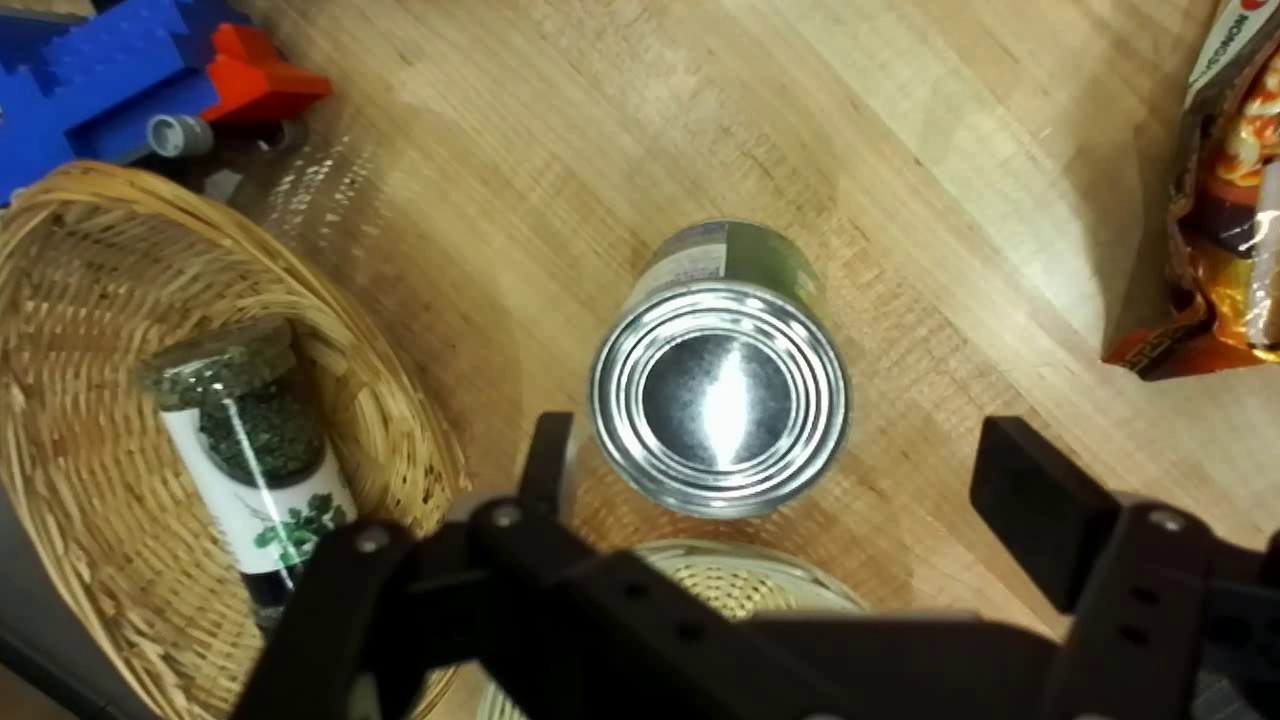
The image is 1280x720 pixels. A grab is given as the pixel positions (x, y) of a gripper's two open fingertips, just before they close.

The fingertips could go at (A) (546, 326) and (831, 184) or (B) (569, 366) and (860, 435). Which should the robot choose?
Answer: B

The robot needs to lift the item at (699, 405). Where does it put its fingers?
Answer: [[570, 339], [877, 389]]

